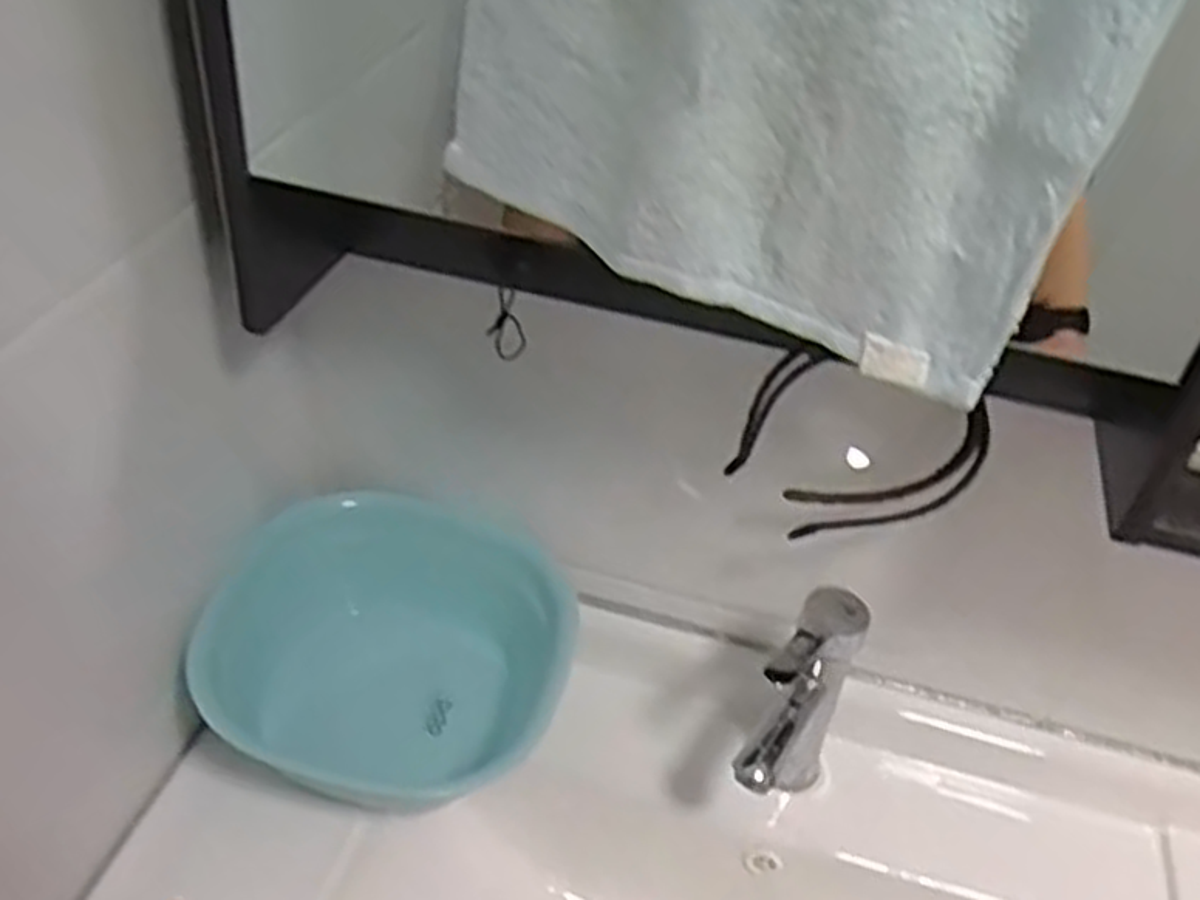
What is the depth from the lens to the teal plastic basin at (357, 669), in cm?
76.3
